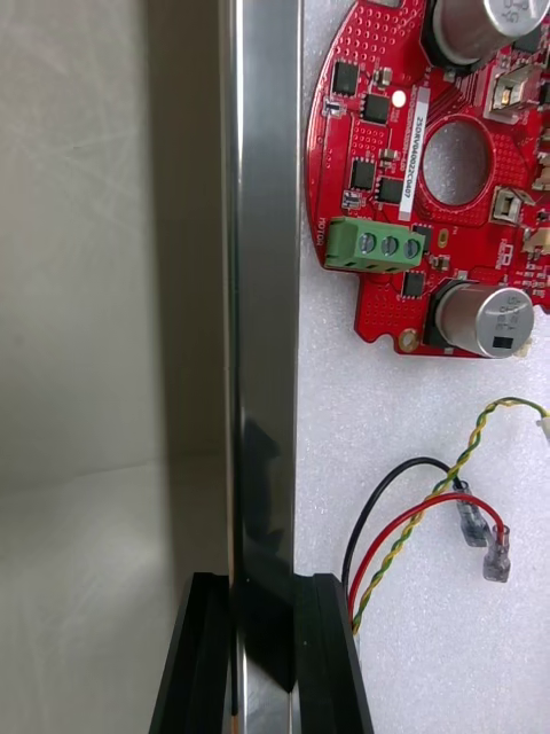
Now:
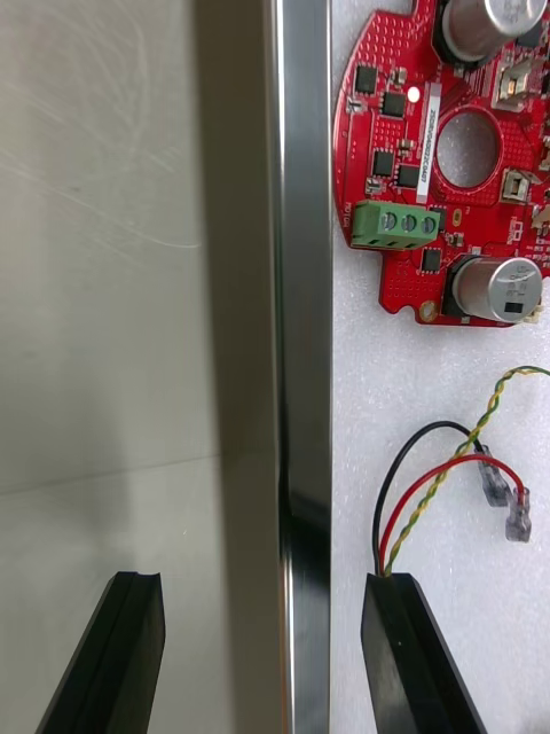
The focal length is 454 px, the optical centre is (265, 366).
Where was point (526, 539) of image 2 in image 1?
[504, 579]
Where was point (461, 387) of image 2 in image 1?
[443, 419]
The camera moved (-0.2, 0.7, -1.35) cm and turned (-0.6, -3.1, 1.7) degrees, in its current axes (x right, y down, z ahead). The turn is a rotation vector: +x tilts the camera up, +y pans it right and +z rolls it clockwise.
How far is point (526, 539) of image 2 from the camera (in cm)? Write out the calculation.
In image 1: (504, 579)
Lens distortion: small
Without the rotation = (504, 579) rotated by (0.6, 3.1, -1.7) degrees = (541, 572)
Shift in y = 572 - 539 = 33 px
Pixels from centre = 572 - 366 = 206 px
Depth = (focal length × move down - pixels from centre × move ahead) / shift = (454 × 0.7 - 206 × (-1.35)) / 33 = (317.8 - (-278.1)) / 33 = 595.9 / 33 = 18.1 cm
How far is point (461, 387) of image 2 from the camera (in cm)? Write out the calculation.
In image 1: (443, 419)
Lens distortion: small
Without the rotation = (443, 419) rotated by (0.6, 3.1, -1.7) degrees = (473, 410)
Shift in y = 410 - 387 = 23 px
Pixels from centre = 410 - 366 = 44 px
Depth = (focal length × move down - pixels from centre × move ahead) / shift = (454 × 0.7 - 44 × (-1.35)) / 23 = (317.8 - (-59.4)) / 23 = 377.2 / 23 = 16.4 cm
